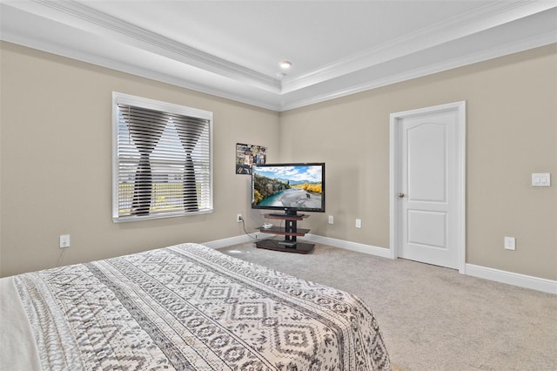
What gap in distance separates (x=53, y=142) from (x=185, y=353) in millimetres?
2998

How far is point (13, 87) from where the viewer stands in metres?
2.62

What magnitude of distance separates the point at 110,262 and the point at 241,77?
2.95m

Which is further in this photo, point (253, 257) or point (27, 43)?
point (253, 257)

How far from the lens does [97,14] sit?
8.41 ft

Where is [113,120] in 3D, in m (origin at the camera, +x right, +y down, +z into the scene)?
(-1.93, -0.76, 3.23)

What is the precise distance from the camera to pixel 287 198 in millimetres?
4184

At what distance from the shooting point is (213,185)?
4176 millimetres

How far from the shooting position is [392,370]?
5.20 feet

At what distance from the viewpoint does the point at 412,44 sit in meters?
3.04

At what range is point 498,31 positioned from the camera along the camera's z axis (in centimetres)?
264

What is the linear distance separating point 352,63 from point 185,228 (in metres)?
3.15

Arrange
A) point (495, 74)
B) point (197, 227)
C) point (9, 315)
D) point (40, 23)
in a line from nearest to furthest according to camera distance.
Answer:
point (9, 315)
point (40, 23)
point (495, 74)
point (197, 227)

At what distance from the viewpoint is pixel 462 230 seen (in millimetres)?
3199

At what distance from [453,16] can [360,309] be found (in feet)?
9.54

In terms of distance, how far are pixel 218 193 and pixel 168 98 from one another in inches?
59.5

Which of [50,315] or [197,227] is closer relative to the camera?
[50,315]

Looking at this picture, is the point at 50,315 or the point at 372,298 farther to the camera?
the point at 372,298

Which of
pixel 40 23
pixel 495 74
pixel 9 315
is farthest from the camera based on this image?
pixel 495 74

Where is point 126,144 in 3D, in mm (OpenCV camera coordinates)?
(-1832, -499, 3328)

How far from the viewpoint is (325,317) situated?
1.07 m

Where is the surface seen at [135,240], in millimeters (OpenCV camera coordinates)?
(-1769, 683, 3408)

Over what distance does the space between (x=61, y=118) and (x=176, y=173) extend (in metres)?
1.36
